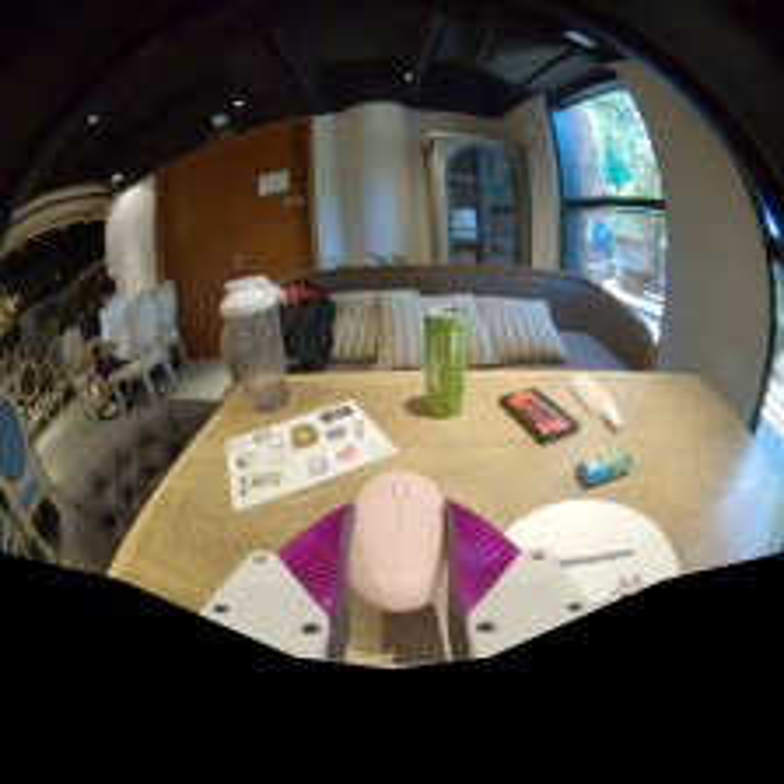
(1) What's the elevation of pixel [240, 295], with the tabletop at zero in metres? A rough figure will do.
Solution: 0.20
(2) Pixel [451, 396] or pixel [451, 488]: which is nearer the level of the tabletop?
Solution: pixel [451, 488]
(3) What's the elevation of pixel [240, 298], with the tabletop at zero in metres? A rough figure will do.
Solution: 0.19
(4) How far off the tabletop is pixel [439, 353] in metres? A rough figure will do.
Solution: 0.10
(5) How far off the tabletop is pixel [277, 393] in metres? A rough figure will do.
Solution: 0.03
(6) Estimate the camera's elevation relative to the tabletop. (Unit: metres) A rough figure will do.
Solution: 0.25
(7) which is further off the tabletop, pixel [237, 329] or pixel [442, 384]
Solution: pixel [237, 329]
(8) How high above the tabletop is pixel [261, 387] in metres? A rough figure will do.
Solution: 0.05
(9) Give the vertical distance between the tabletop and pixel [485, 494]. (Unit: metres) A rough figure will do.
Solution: 0.00
